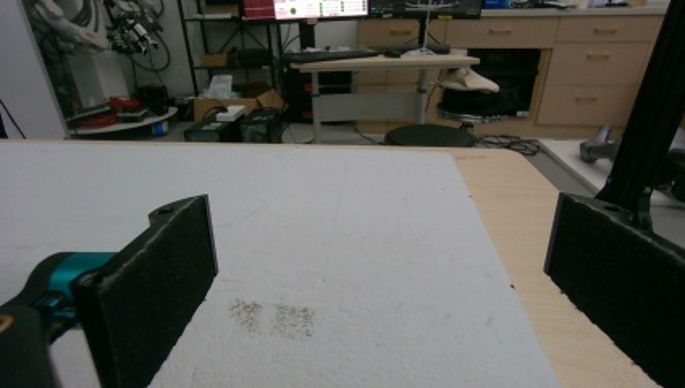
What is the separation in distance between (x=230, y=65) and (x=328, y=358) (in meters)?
3.263

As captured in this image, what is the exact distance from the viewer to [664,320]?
6.7 centimetres

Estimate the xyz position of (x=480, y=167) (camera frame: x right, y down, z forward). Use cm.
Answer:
(18.2, -3.4, 46.4)

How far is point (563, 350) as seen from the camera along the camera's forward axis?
190mm

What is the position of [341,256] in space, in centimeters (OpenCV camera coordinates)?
(-0.1, 4.6, 25.4)

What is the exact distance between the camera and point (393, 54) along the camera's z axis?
160.8cm

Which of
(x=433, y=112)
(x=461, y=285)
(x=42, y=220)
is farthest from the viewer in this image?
(x=433, y=112)

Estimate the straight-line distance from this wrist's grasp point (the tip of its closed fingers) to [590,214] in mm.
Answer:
58

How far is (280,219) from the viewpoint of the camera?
0.992 feet

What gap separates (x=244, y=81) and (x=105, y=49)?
1.041 metres

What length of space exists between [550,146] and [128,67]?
3.494 metres

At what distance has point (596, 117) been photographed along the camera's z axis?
2567 millimetres

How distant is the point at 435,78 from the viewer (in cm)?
226.6

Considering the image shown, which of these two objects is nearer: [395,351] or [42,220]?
[395,351]

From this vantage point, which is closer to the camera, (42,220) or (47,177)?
(42,220)

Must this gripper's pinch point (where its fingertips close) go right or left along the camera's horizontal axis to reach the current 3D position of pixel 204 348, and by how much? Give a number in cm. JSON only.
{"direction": "left", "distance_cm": 8.1}

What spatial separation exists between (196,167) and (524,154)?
7.882 feet

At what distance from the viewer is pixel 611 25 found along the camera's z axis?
2.310 m

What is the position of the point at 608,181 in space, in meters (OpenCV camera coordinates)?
(0.824, -0.035, 1.082)

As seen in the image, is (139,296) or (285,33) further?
(285,33)

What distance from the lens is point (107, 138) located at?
8.849 feet

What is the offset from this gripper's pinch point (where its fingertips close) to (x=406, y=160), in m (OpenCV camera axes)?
(0.068, -0.045, 0.312)

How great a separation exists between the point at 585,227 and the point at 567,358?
0.144 m

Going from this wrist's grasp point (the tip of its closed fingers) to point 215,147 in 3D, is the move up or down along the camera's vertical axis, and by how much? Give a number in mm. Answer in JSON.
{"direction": "up", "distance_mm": 67}

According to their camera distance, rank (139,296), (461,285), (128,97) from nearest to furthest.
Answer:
(139,296) → (461,285) → (128,97)

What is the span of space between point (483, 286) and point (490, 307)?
1.8 cm

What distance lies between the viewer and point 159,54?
3.156m
